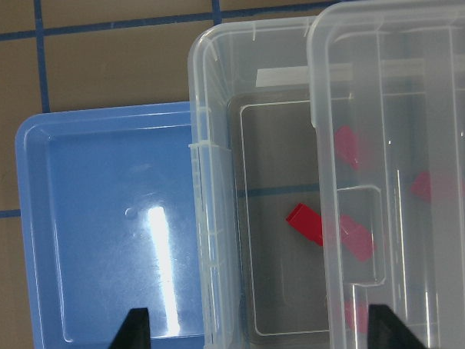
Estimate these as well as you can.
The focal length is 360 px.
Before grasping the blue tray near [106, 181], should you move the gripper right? no
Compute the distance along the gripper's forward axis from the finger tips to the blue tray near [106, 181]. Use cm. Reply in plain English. Approximately 32.3 centimetres.
